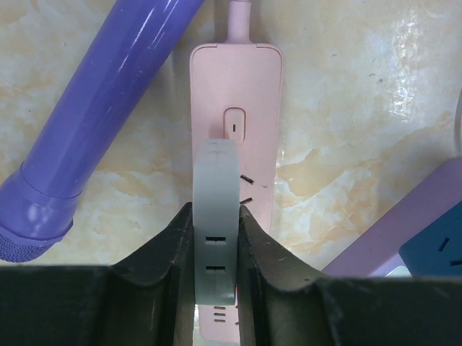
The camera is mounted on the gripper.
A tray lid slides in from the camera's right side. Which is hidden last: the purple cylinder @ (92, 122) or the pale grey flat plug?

the purple cylinder

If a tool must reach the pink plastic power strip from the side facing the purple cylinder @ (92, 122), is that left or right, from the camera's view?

left

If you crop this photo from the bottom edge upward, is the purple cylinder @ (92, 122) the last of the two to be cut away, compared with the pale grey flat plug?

yes

